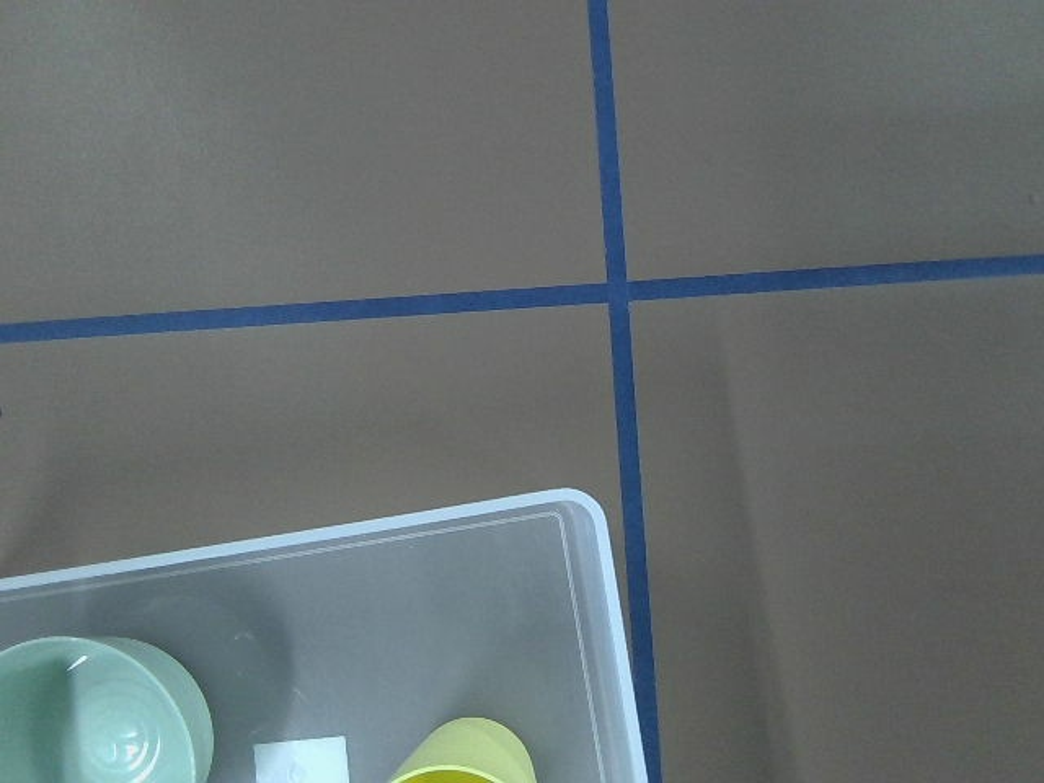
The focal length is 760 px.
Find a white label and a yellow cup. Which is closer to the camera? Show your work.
White label: at (302, 759), depth ≈ 36.2 cm
Yellow cup: at (468, 749), depth ≈ 30.4 cm
Comparison: 30.4 < 36.2
Closer to the camera: yellow cup
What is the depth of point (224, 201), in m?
0.382
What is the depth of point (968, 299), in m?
0.366
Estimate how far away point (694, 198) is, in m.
0.374
